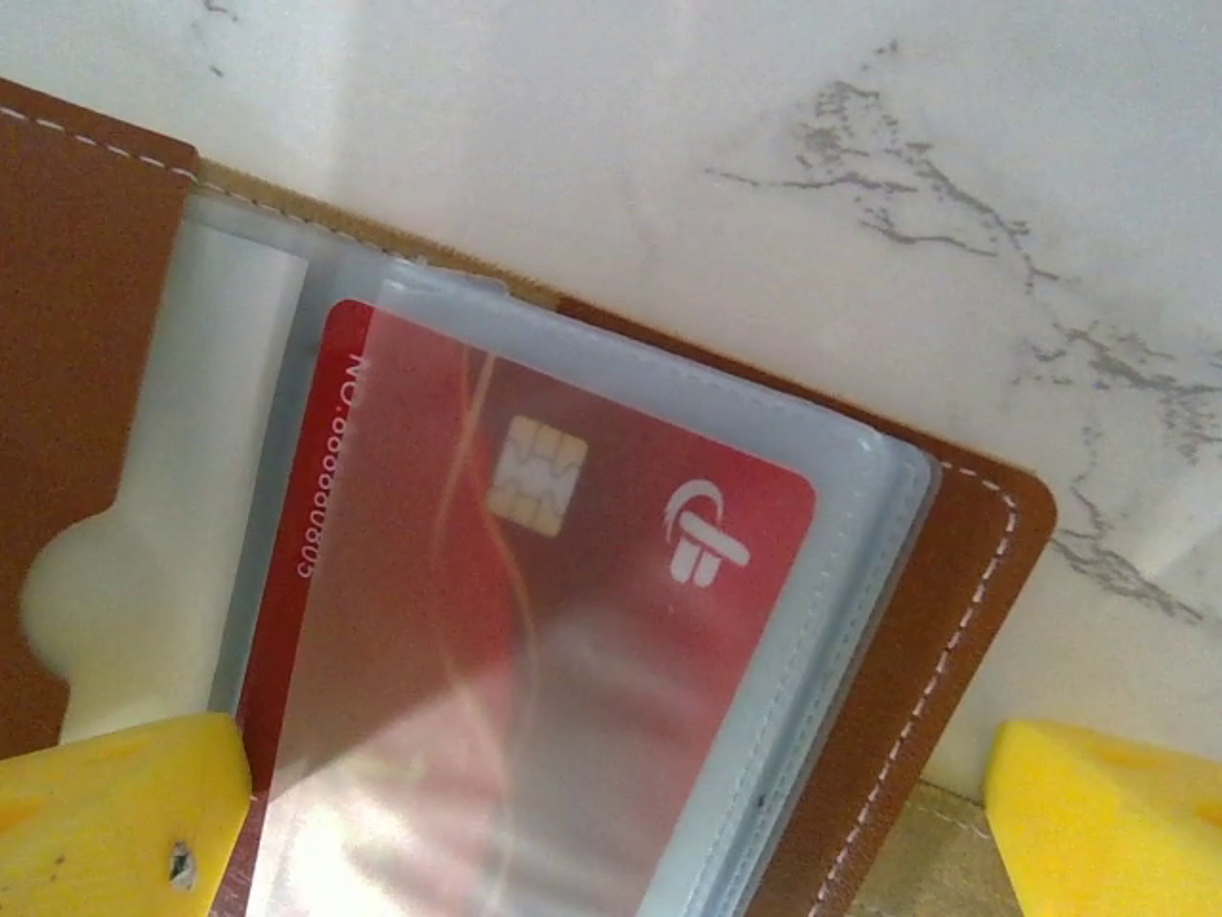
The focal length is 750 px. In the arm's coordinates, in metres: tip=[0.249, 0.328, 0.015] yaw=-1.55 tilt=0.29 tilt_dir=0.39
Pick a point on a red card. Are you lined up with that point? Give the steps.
Red card: at (573, 593)
Going straight down, the gripper lands at: (615, 755)
Gap right in the picture ≈ -0.003 m
Gap up in the picture ≈ 0.024 m
Picture right, in the arm's axes = (cos(yaw), sin(yaw)) = (cos(-1.55), sin(-1.55)) = (0.021, -1.000)
Picture up, in the arm's axes = (-sin(yaw), cos(yaw)) = (1.000, 0.021)
Move = gap right * picture right + gap up * picture up = -0.003 * (0.021, -1.000) + 0.024 * (1.000, 0.021) = (0.024, 0.004) m
Target = tip + move = (0.249, 0.328) + (0.024, 0.004) = (0.273, 0.332) m
Length of the move = sqrt(0.024^2 + 0.004^2) = 0.024 m
Lined up (within 0.02 m)? 0.024 >= 0.02, so no
